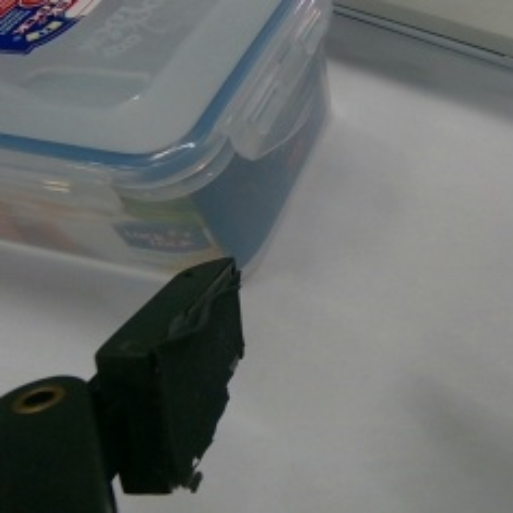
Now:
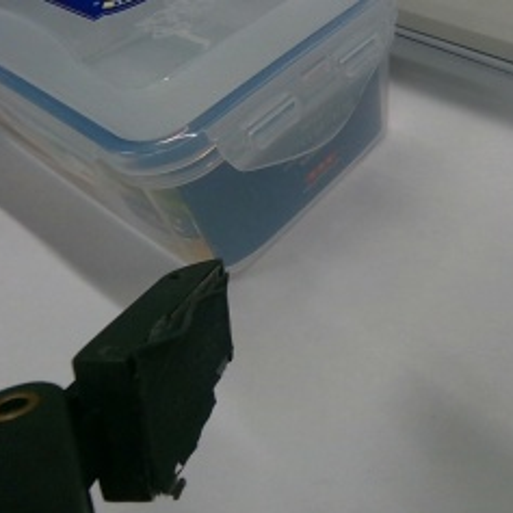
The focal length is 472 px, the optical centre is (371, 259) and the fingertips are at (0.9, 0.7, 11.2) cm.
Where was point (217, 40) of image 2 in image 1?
[175, 45]
